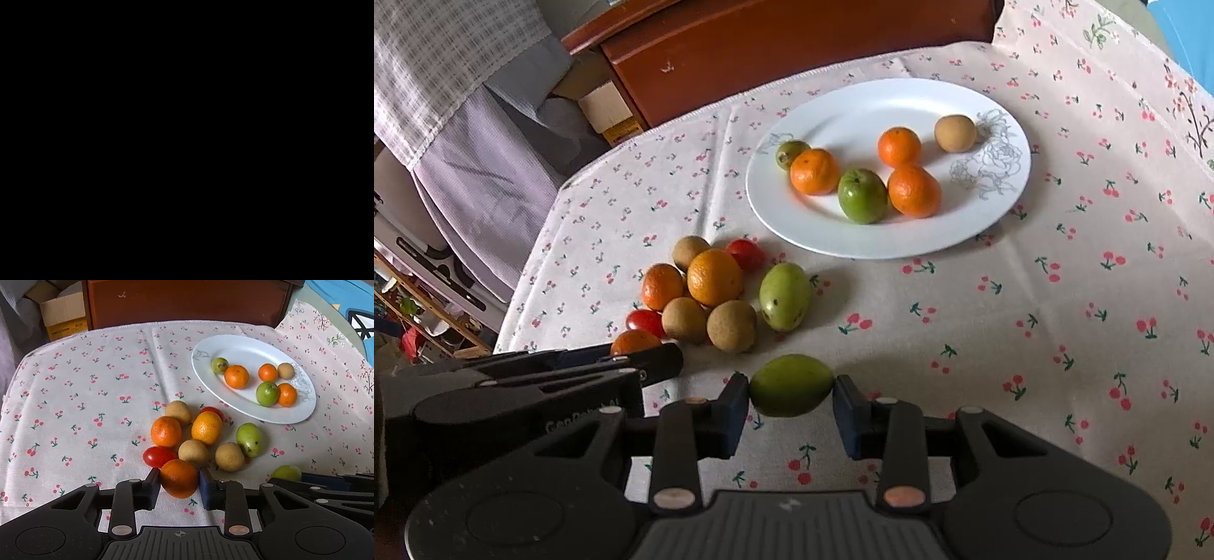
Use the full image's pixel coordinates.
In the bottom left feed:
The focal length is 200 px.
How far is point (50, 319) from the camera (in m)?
0.370
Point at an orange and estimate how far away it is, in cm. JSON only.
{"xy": [179, 481], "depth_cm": 13.9}
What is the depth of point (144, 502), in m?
0.102
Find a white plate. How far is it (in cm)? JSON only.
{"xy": [301, 410], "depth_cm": 23.8}
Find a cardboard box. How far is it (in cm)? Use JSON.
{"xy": [63, 314], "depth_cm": 37.5}
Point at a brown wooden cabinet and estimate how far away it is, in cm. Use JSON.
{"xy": [181, 290], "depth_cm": 31.6}
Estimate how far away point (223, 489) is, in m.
0.103
